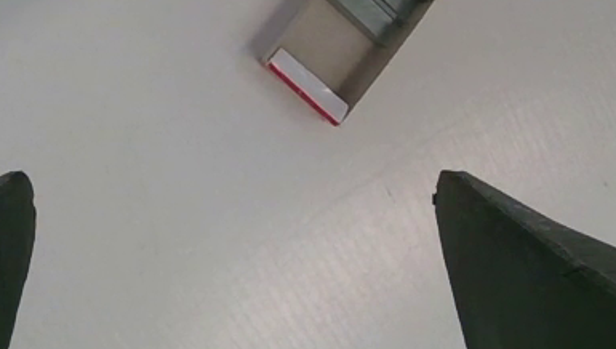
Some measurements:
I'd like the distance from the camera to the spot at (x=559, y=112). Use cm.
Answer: About 30.9 centimeters
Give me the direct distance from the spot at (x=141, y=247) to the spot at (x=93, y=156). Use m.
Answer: About 0.039 meters
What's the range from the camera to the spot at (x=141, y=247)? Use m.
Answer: About 0.256 meters
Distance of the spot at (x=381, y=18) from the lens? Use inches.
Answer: About 10.5 inches
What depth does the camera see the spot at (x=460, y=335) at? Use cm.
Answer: About 31.3 centimeters
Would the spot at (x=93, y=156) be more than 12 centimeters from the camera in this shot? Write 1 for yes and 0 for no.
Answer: 1
